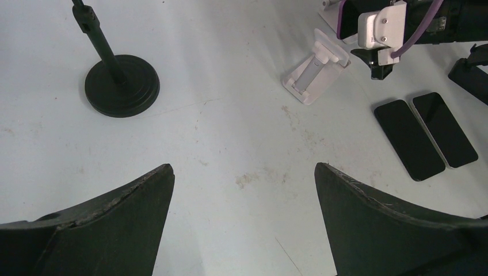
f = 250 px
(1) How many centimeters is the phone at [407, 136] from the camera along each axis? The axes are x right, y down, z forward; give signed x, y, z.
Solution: [29.1, -0.4, 44.1]
